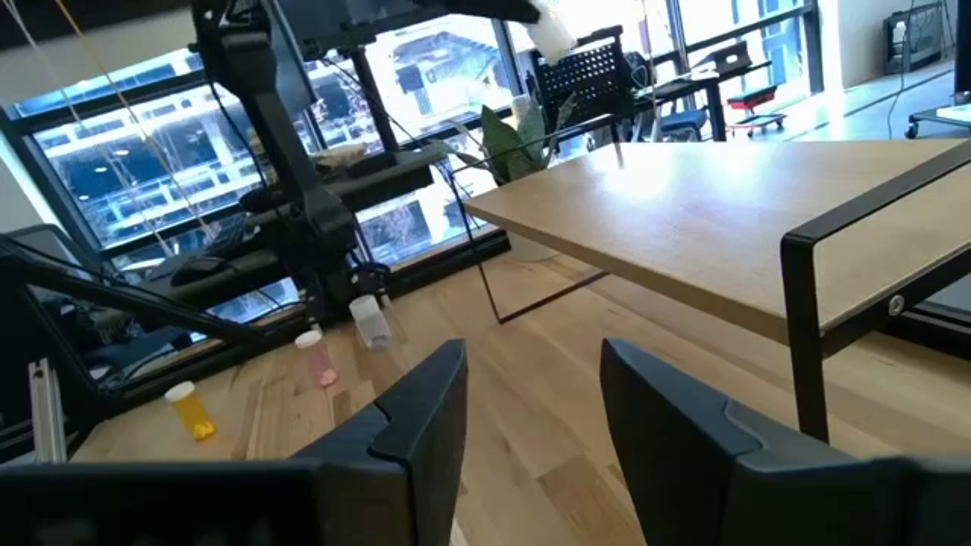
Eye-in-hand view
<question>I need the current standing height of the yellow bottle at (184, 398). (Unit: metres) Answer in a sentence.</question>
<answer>Its top is 0.058 m up.</answer>
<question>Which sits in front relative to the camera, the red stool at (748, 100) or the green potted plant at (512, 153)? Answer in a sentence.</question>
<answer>The green potted plant is in front.</answer>
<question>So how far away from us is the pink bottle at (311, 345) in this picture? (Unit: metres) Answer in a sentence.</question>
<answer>The pink bottle at (311, 345) sits about 0.591 m away.</answer>
